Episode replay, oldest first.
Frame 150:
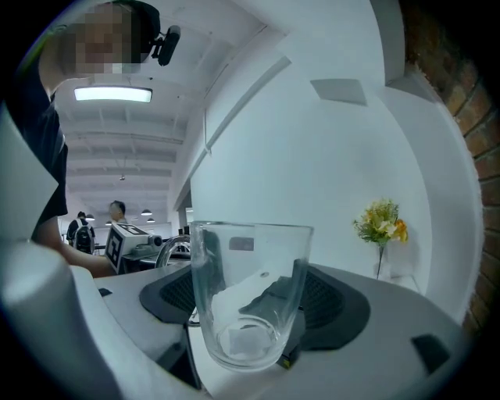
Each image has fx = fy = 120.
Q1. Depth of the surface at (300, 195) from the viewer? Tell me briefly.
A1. Depth: 55.5 cm.

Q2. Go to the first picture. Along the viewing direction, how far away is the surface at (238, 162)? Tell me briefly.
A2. 91.0 cm or so.

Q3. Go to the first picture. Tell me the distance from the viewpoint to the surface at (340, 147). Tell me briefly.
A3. Its depth is about 39.7 cm.

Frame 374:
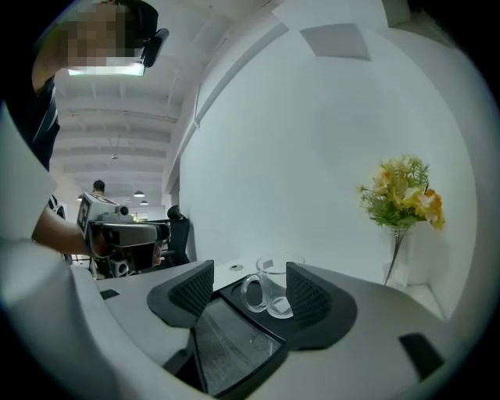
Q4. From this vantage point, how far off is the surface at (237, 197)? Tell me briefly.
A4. Depth: 63.6 cm.

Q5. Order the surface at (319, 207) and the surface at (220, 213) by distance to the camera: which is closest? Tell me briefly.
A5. Going with the surface at (319, 207).

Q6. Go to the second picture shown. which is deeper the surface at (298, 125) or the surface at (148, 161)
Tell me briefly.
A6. The surface at (148, 161) is further.

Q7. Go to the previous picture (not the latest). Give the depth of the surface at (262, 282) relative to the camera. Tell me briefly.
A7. 6.7 cm.

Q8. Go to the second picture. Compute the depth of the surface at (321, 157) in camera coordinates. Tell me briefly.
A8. Maybe 32.1 cm.

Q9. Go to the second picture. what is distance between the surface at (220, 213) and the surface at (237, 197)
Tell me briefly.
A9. The distance is about 21.3 cm.

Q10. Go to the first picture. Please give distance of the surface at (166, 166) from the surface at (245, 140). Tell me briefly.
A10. It comes to 348.8 cm.

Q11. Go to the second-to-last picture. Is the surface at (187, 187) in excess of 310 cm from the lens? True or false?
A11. False.

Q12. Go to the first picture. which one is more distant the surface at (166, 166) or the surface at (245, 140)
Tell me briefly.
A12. The surface at (166, 166) lies farther out.

